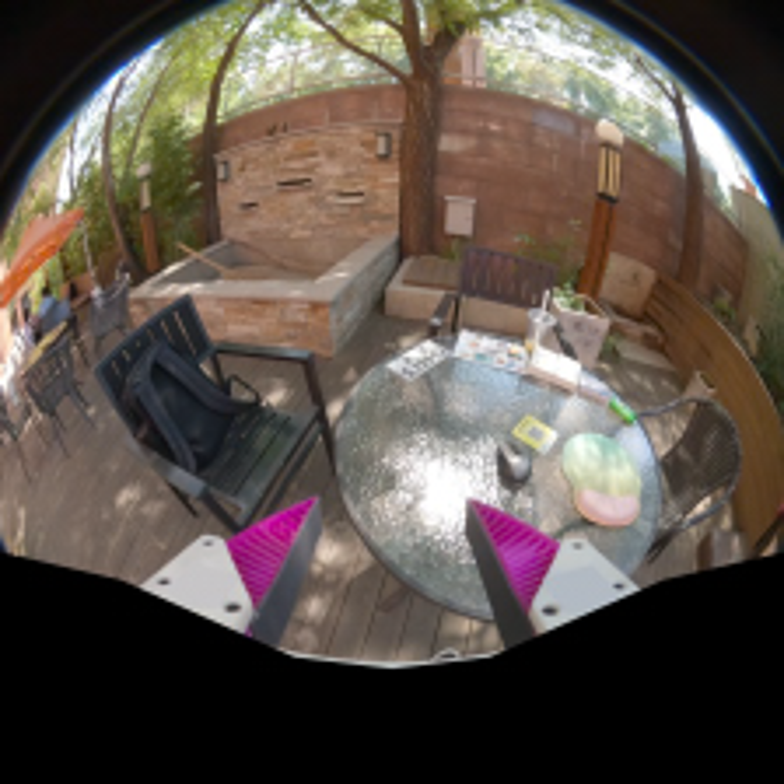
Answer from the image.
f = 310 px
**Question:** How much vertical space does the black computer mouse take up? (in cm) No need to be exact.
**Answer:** 3 cm

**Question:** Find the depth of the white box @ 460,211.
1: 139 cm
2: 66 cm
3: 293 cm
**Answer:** 3

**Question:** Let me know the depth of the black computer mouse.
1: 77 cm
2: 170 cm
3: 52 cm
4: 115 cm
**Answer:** 3

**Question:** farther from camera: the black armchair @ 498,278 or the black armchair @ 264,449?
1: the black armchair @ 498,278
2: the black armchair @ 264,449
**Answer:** 1

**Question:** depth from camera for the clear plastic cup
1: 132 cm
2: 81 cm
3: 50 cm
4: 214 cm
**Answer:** 2

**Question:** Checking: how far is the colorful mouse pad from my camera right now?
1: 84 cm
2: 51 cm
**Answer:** 2

